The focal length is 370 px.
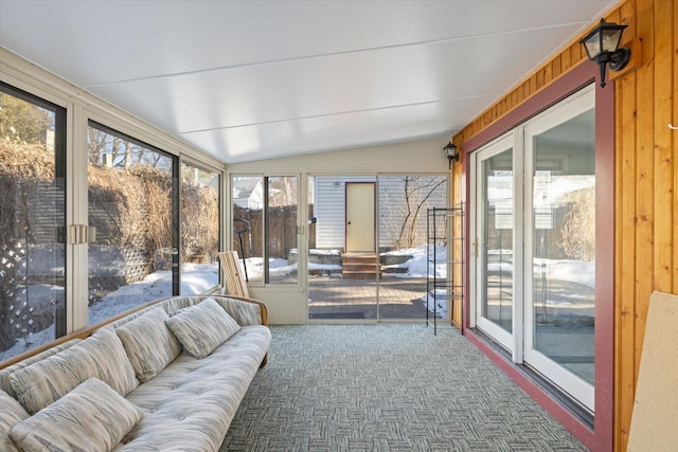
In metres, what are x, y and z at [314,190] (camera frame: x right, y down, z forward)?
(-0.35, -0.51, 5.17)

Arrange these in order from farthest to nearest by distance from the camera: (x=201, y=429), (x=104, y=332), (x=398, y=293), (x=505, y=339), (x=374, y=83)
(x=398, y=293) → (x=505, y=339) → (x=374, y=83) → (x=104, y=332) → (x=201, y=429)

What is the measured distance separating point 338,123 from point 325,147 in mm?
1143

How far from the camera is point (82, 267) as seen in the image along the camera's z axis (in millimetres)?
2391

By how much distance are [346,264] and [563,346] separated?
119 inches

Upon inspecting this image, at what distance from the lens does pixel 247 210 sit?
524cm

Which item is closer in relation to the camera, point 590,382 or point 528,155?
point 590,382

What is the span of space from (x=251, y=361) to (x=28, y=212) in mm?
1638

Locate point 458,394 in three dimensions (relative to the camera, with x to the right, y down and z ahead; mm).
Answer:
(957, 1352, 2945)

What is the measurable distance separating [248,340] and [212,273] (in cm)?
204

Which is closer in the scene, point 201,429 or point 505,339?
point 201,429

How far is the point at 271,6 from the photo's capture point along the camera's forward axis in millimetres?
1633

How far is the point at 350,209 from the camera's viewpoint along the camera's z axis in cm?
527

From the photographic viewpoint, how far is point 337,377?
326cm

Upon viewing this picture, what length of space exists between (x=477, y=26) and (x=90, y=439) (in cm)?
278

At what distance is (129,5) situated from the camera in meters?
1.49

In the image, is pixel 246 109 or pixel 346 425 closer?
pixel 346 425

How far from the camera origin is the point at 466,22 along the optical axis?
6.59 feet

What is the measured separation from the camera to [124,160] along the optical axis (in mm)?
2996

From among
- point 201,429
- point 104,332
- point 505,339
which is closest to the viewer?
point 201,429

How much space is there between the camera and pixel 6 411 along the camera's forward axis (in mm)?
1463

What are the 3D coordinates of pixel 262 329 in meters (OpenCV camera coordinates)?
(-0.70, 0.95, 3.36)

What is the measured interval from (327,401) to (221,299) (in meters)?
1.47
